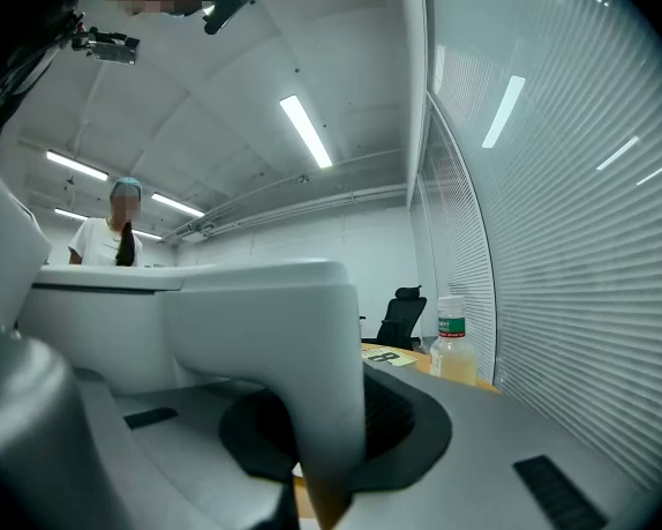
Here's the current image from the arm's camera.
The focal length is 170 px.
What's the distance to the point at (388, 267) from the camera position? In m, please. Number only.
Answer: 3.174
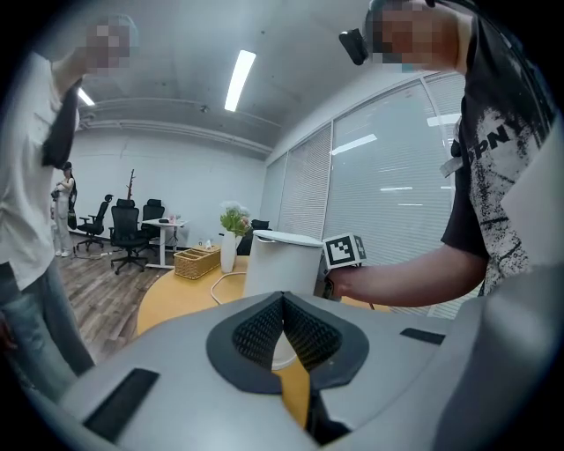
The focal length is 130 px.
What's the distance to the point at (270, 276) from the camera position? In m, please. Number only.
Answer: 0.191
